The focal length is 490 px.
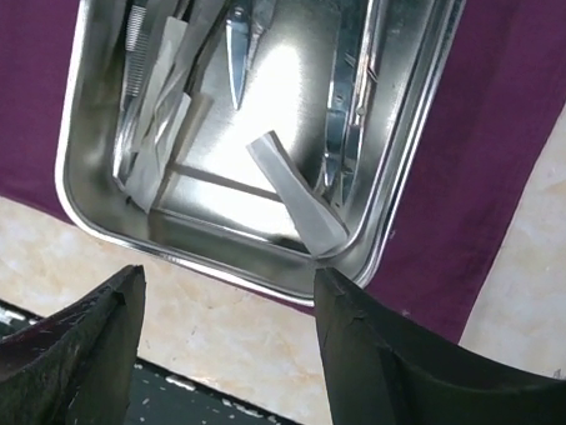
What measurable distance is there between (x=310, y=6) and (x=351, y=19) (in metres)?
0.021

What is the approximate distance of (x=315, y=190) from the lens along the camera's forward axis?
0.258 m

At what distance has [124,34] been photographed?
9.76 inches

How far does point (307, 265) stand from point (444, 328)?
7.8cm

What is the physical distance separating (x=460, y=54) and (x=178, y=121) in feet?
0.466

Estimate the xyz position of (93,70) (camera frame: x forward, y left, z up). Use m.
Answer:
(0.235, 0.094, 0.071)

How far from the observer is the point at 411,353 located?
84mm

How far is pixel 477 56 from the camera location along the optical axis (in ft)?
0.766

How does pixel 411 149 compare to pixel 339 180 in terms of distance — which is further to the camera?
pixel 339 180

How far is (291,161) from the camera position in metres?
0.256

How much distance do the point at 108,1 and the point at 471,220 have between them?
0.208 m

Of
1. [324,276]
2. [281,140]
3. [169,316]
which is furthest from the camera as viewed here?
[169,316]

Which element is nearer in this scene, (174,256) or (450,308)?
(174,256)

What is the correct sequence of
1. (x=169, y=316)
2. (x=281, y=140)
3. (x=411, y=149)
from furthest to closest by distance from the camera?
(x=169, y=316)
(x=281, y=140)
(x=411, y=149)

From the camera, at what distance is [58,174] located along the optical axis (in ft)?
0.758

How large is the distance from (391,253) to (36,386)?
0.705ft

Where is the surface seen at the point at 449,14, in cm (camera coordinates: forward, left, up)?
(19.8, -6.6, 7.9)

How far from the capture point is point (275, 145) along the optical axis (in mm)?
253

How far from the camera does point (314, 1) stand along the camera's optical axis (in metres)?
0.237

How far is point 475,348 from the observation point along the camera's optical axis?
268 mm

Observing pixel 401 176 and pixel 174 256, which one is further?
pixel 174 256

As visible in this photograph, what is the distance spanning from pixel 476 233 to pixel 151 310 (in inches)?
7.36

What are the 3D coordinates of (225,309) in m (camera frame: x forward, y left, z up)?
(0.285, 0.034, -0.056)
